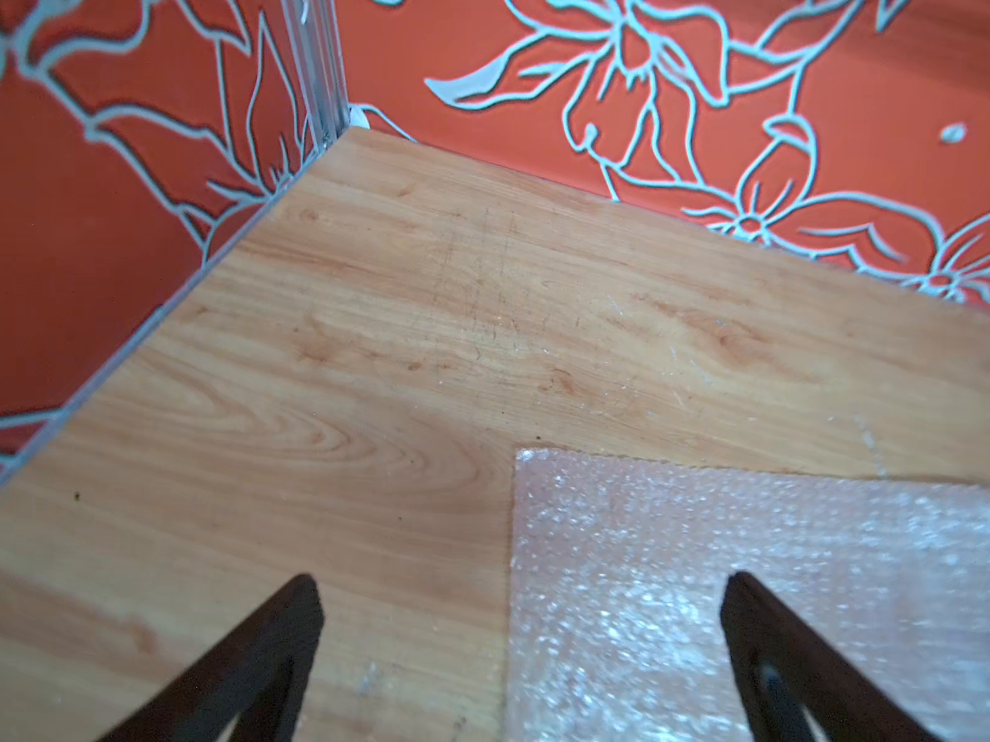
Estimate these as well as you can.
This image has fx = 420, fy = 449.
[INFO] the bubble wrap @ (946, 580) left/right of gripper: Right.
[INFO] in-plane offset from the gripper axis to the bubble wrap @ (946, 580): 0.285 m right / 0.156 m down.
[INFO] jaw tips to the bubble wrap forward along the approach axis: 0.120 m.
